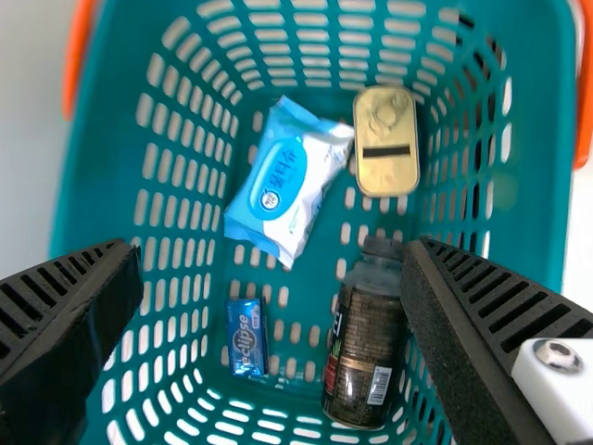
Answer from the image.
**Question:** Please tell me the depth of the gold tin at x=386, y=171 as seen from the camera. A rough figure will do.
**Answer:** approx. 13 inches

**Question:** What depth does the camera see the brown bottle at x=364, y=362 at? A rough figure will do.
**Answer:** approx. 12 inches

**Question:** I want the one farther from the camera, the spot at x=321, y=307 or the spot at x=458, y=272.
**Answer:** the spot at x=321, y=307

**Question:** Range to the spot at x=413, y=24? A rough figure will do.
**Answer:** approx. 10 inches

**Question:** Could you tell me how far apart the brown bottle at x=364, y=362 and the gold tin at x=386, y=171 really are? A rough figure will do.
**Answer:** approx. 7 inches

**Question:** Find the depth of the spot at x=463, y=74. A rough figure will do.
**Answer:** approx. 10 inches

